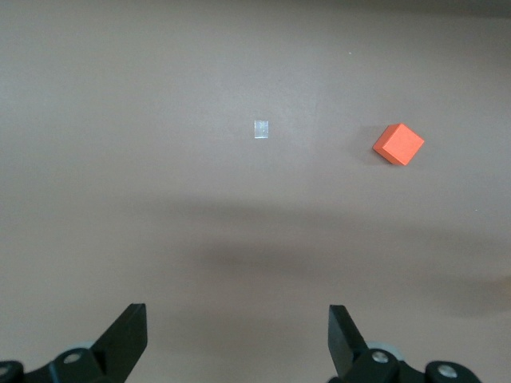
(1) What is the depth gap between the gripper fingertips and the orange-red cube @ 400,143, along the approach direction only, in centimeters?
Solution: 33.9 cm more.
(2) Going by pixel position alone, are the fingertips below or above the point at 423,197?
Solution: The fingertips appear below the point at 423,197 in the photo.
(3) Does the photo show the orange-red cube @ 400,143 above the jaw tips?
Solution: Yes.
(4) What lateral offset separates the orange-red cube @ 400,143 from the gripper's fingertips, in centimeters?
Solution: Just about 23.7 cm to the right.
